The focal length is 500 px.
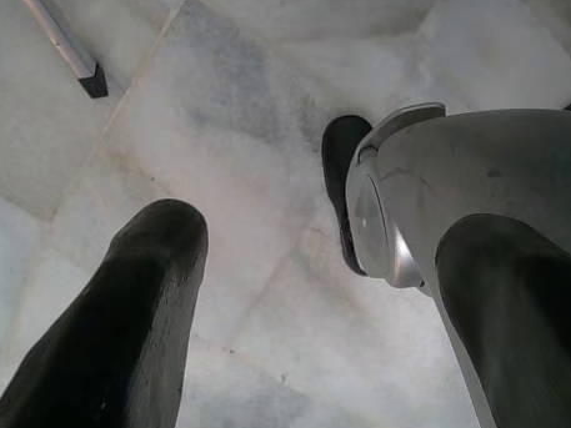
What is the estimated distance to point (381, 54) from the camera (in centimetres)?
56.8

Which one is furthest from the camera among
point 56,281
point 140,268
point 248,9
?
point 56,281

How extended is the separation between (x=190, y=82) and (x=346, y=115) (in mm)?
184

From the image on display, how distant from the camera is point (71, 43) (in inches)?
20.86

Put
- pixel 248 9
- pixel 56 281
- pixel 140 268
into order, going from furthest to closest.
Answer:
pixel 56 281 → pixel 248 9 → pixel 140 268

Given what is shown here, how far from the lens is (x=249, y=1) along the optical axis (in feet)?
1.835

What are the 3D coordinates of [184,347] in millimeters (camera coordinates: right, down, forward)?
(-18, 24, 89)

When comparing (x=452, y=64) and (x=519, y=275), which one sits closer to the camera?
(x=519, y=275)

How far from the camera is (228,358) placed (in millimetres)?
639

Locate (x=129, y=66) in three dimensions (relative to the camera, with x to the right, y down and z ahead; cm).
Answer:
(-18.0, -16.9, 57.6)

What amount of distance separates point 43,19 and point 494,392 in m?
0.533

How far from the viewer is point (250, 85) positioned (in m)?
0.578

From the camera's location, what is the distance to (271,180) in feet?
1.962

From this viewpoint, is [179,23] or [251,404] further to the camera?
[251,404]

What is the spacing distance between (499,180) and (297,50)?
45.7 centimetres

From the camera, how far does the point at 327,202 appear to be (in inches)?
23.65

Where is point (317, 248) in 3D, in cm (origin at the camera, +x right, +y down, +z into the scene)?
(3.9, 4.3, 61.1)

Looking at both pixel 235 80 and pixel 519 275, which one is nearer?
pixel 519 275

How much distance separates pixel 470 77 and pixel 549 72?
9.0cm

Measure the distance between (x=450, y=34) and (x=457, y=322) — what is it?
0.539 m

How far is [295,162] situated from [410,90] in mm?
156

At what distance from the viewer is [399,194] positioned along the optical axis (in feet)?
0.723

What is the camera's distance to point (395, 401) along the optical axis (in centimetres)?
64.4
